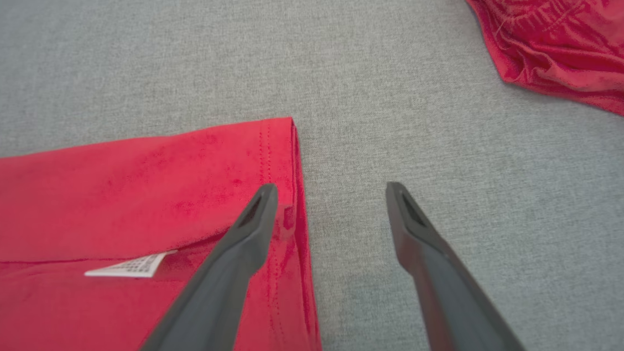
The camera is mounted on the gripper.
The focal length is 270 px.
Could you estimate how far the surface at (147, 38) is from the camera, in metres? 0.193
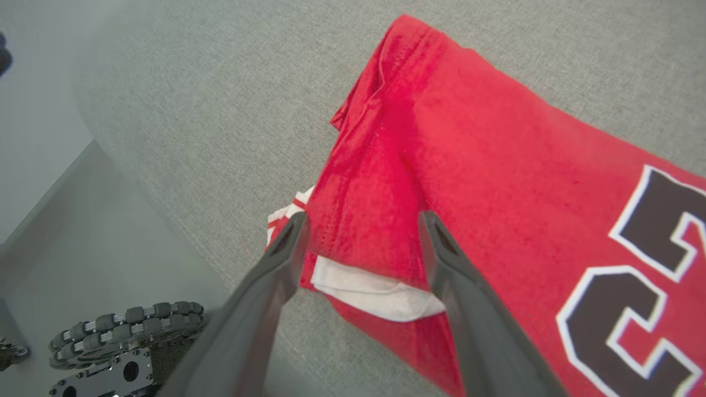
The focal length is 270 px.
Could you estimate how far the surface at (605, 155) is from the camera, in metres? 0.120
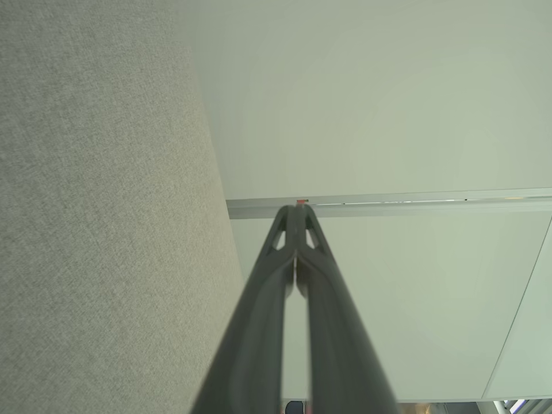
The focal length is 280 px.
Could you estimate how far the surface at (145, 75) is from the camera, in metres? 0.256
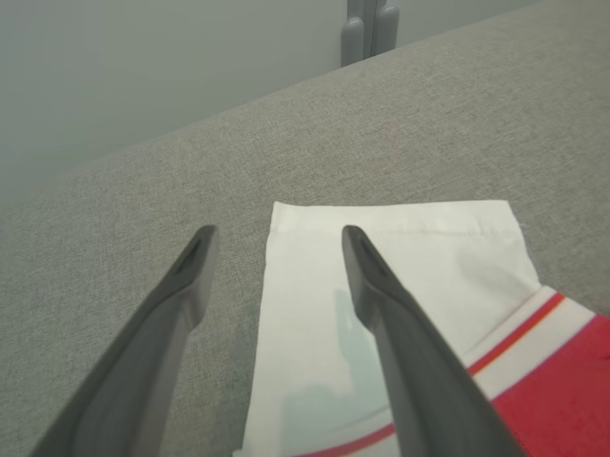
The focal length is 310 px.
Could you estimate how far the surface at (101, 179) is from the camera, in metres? 0.227
